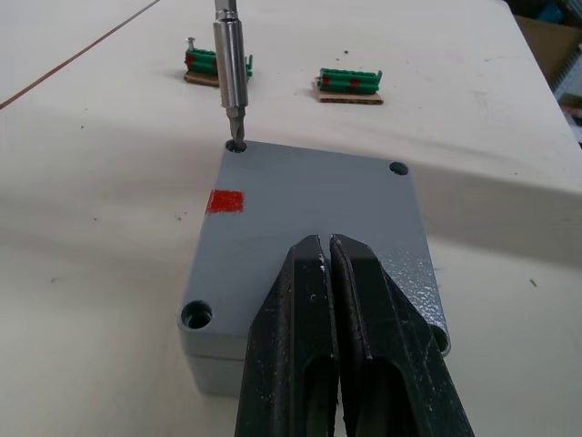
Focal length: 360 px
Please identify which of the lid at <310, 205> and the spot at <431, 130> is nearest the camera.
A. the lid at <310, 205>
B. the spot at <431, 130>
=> A
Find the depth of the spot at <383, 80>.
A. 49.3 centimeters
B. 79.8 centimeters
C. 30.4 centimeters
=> C
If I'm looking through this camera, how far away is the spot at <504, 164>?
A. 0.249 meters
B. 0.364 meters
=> A
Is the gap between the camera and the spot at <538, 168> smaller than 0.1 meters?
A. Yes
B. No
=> B
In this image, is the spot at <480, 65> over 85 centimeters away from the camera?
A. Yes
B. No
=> B
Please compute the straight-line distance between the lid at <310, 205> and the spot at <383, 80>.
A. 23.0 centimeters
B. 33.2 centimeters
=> A
